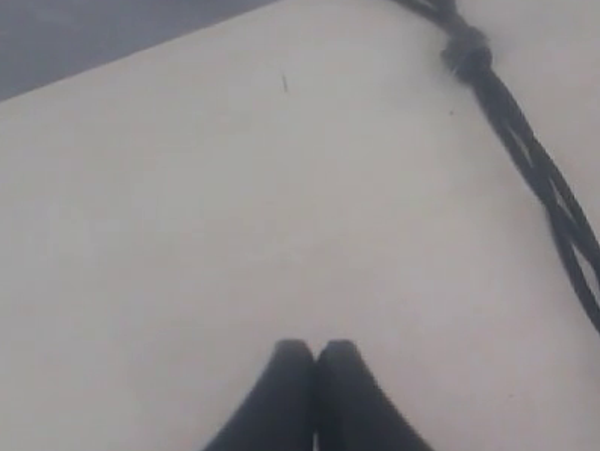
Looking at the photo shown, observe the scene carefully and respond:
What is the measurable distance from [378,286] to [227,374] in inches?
3.82

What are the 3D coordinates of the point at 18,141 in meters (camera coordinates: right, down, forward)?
(-0.197, -0.059, 0.530)

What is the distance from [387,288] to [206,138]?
17.2cm

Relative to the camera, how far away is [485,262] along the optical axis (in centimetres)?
42.0

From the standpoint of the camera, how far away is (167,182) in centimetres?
49.1

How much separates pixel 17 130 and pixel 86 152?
0.201 feet

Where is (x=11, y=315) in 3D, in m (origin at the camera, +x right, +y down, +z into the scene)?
(-0.171, 0.053, 0.450)

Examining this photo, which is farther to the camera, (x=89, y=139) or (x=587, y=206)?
(x=89, y=139)

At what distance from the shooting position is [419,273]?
0.423m

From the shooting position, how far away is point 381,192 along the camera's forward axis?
0.460m

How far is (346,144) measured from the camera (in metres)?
0.486

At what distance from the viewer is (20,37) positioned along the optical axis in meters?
0.700

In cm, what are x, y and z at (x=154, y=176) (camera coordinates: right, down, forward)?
(-9.6, -3.3, 49.5)

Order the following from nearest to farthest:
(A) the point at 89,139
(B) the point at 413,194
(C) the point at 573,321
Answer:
(C) the point at 573,321, (B) the point at 413,194, (A) the point at 89,139

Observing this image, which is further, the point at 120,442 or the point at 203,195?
the point at 203,195

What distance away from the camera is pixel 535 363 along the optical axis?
0.382m

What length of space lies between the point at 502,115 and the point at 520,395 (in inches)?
7.26

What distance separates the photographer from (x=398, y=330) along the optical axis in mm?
406

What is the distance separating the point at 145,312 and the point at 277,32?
24.1 centimetres

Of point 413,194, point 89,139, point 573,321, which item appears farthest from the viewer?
point 89,139

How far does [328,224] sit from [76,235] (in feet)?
0.528

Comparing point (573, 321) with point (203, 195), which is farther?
point (203, 195)

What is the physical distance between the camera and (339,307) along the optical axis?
0.419m
